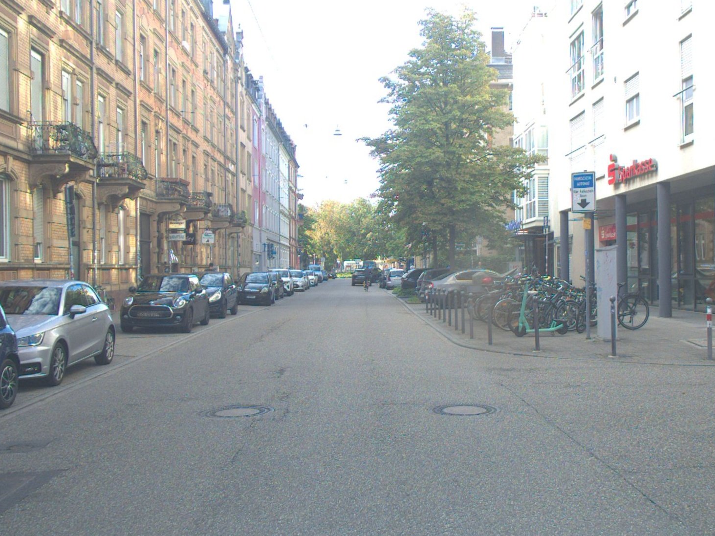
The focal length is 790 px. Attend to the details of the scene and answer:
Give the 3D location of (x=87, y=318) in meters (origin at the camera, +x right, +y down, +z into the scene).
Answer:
(-4.19, 0.75, 12.52)

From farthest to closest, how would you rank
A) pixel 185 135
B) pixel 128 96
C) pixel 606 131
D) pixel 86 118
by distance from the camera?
pixel 185 135 > pixel 128 96 > pixel 86 118 > pixel 606 131

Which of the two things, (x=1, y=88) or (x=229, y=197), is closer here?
(x=1, y=88)

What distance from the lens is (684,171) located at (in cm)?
1749

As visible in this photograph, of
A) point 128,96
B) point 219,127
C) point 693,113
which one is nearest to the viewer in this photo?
point 693,113

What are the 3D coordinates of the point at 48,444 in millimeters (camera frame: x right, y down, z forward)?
(-2852, 1554, 7464)

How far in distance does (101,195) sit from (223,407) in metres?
20.5

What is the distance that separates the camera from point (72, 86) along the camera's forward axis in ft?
83.7

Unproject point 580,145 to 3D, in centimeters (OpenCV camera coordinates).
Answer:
(748, -392, 2612)

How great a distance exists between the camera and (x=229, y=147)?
5620 centimetres

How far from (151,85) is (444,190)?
1357 cm

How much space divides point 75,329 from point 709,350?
10.0 meters

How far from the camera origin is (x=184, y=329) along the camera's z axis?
2017 cm

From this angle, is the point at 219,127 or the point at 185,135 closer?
the point at 185,135

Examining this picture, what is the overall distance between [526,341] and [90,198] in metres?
17.1

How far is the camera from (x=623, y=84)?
849 inches

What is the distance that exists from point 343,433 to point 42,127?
19.1 m

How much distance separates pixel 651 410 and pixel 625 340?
273 inches

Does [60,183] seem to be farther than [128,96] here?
No

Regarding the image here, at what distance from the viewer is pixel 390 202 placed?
123ft

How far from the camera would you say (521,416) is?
309 inches

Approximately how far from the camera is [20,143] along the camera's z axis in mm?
21319

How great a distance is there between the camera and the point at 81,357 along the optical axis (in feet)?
40.2
